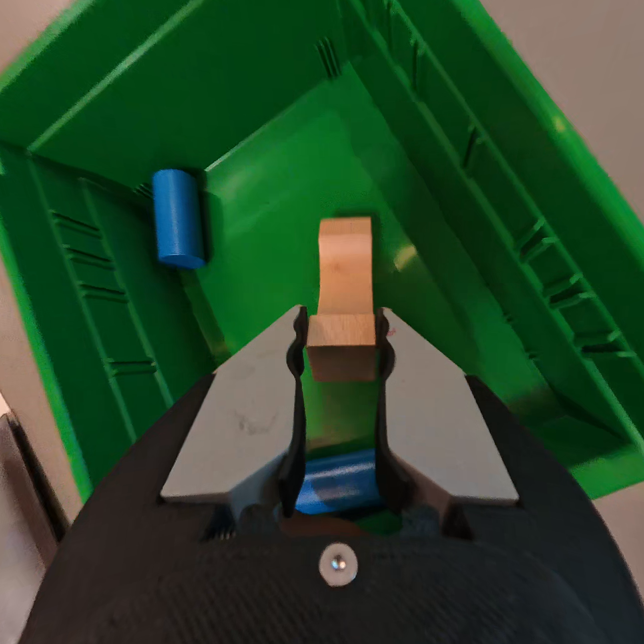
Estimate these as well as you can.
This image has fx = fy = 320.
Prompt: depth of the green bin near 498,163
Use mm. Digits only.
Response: 123

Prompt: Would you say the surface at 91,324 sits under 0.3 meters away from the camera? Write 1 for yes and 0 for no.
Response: 1

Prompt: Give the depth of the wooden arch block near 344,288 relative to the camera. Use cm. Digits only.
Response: 15.3

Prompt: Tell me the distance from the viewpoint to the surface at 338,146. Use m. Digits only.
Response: 0.225

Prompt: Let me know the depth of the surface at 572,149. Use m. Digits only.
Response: 0.091

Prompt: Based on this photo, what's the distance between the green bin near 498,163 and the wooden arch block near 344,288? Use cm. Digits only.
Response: 7.8

